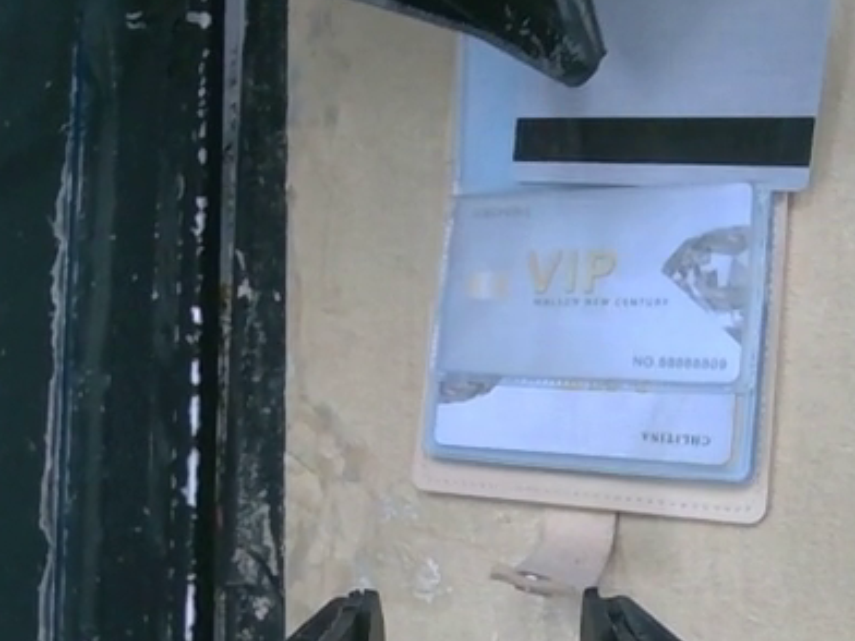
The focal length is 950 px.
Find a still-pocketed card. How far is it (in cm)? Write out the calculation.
Pixel: (603, 288)
Endpoints: (447, 274), (765, 287)
Size in the image = √((765 − 447)² + (287 − 274)²) = 318 px
True size ≈ 9.2 cm
Depth = focal length × true size / size in the image = 950 × 9.2 / 318 = 27.5 cm
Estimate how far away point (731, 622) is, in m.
0.248
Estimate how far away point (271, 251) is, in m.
0.325
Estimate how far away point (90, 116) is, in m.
0.361
